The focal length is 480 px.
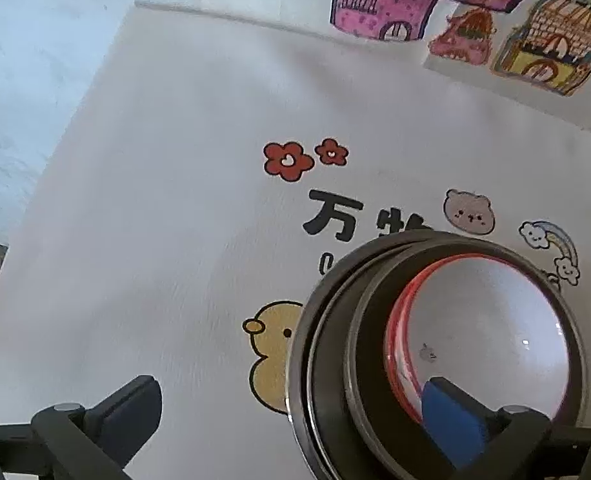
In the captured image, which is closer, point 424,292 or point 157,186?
point 424,292

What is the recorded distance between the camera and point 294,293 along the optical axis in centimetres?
26.9

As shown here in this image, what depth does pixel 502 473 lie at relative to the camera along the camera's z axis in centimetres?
6.9

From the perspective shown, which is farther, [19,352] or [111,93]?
[111,93]

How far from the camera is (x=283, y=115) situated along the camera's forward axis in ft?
1.076

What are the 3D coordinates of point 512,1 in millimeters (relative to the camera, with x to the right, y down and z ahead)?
(164, -183, 307)

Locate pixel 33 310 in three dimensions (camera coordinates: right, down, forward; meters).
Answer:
(-0.145, 0.037, 0.236)

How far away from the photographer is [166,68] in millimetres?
331

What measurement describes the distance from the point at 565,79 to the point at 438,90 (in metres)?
0.117

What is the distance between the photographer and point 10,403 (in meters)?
0.210

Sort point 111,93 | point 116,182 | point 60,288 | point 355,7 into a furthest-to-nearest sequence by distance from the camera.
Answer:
1. point 355,7
2. point 111,93
3. point 116,182
4. point 60,288

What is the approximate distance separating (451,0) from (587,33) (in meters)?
0.117

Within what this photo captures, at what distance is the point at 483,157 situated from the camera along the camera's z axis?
0.344 metres

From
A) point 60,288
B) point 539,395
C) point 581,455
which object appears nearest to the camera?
point 581,455

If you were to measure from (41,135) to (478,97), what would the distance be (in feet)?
1.647

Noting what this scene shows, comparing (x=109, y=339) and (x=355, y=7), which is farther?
(x=355, y=7)

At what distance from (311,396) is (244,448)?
0.168 ft

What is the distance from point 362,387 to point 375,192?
0.500 ft

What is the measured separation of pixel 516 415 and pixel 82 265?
0.235 metres

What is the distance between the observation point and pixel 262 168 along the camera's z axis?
12.00 inches

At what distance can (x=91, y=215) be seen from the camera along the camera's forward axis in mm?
270

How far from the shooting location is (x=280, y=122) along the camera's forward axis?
1.062ft

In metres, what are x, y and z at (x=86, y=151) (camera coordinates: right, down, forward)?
(-0.135, -0.059, 0.290)
